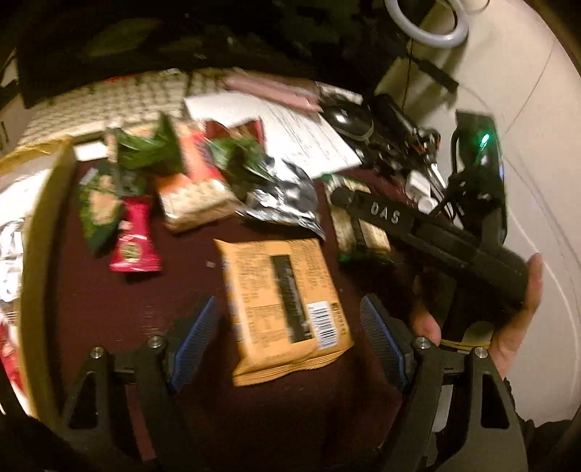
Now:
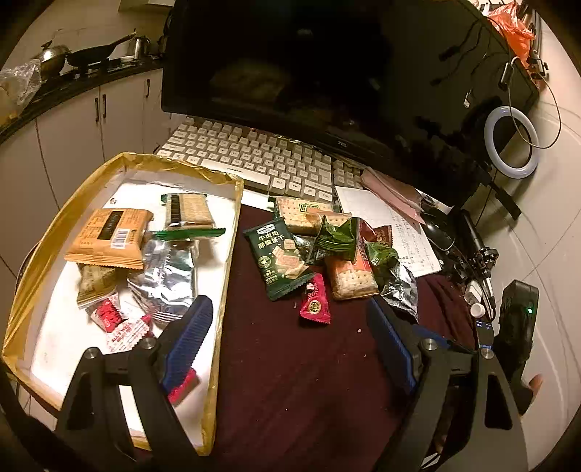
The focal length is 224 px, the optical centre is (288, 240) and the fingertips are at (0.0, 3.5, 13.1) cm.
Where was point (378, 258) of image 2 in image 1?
[226, 157]
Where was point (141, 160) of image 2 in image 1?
out of view
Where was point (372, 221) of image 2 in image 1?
[234, 121]
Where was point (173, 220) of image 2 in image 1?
out of view
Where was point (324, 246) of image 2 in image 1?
[127, 166]
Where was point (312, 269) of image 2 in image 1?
[128, 203]
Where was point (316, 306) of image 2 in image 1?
[134, 251]
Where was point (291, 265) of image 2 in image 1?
[106, 206]
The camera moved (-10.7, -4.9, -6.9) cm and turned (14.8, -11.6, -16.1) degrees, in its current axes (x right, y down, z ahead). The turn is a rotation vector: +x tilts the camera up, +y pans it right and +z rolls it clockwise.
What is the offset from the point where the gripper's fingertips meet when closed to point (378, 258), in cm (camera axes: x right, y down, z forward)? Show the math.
Match in image 1: (226, 157)
Lens distortion: too large to triangulate
Depth by eye ≈ 25.0 cm
Right of the camera ≈ 10.7 cm
Down from the camera ≈ 2.2 cm
From the fingertips = (right, down, depth) − fingertips = (10.7, 2.2, 25.0) − (0.0, 3.5, 13.1) = (10.7, -1.3, 11.9) cm
Would the fingertips close on that exact spot? no
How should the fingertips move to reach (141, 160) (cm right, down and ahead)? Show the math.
Match in image 1: out of view, so can't triangulate
Depth by eye ≈ 23.5 cm
Right of the camera ≈ -19.3 cm
Down from the camera ≈ -10.5 cm
From the fingertips = (right, down, depth) − fingertips = (-19.3, -10.5, 23.5) − (0.0, 3.5, 13.1) = (-19.3, -14.0, 10.4) cm
Would the fingertips close on that exact spot? no
